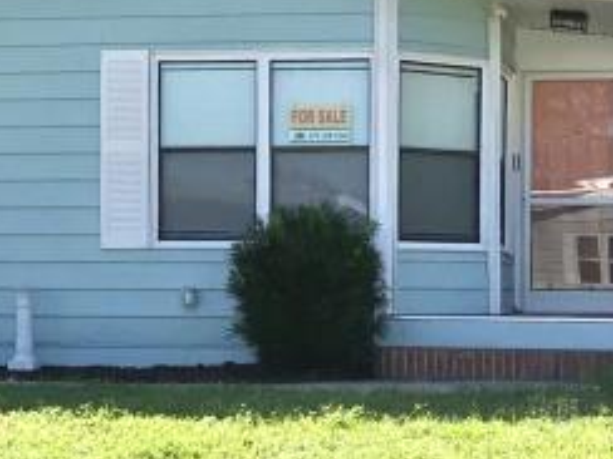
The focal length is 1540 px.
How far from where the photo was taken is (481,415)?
31.6ft

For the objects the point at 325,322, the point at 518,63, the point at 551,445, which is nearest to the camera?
the point at 551,445

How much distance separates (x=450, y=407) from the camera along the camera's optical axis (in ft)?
32.6

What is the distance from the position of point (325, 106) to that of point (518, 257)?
9.99ft

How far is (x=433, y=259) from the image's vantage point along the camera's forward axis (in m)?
12.8

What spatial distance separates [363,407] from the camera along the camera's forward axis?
992cm

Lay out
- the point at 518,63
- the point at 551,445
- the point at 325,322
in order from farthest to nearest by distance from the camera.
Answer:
1. the point at 518,63
2. the point at 325,322
3. the point at 551,445

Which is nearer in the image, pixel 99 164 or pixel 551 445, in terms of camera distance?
pixel 551 445

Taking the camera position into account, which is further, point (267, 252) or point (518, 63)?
point (518, 63)

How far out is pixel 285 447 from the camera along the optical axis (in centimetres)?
847

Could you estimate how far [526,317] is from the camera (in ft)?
41.1

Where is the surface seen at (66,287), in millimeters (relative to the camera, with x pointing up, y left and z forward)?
(-482, 1987, 12694)

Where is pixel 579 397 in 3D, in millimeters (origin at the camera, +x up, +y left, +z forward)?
(-1103, -1775, 10413)

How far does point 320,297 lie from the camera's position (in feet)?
38.5

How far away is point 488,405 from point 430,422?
947mm

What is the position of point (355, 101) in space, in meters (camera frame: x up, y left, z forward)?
(1.04, -0.39, 12.63)

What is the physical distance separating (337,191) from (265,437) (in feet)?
14.0

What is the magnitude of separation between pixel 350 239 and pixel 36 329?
2790 mm

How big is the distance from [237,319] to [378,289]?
1.14m

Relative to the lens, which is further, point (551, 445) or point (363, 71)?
point (363, 71)

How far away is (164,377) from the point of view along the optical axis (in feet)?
39.4

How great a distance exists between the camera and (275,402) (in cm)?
1014

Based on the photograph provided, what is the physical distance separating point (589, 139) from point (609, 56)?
80 cm
